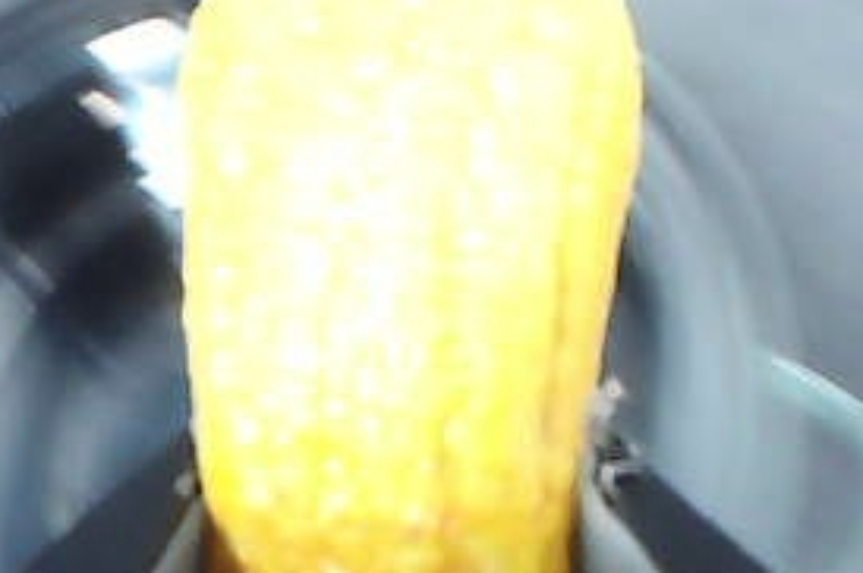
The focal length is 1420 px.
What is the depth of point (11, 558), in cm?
38.1
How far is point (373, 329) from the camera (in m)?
0.102
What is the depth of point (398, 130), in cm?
10.5
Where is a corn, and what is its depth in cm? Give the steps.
Position in the image: (414, 67)
Edges: (193, 404), (587, 404)
Size in pixels = 587 - 193 = 394 px
Physical size ≈ 3.1 cm
Distance from the camera = focal length × physical size / size in pixels = 1420 × 3.1 / 394 = 11.2 cm
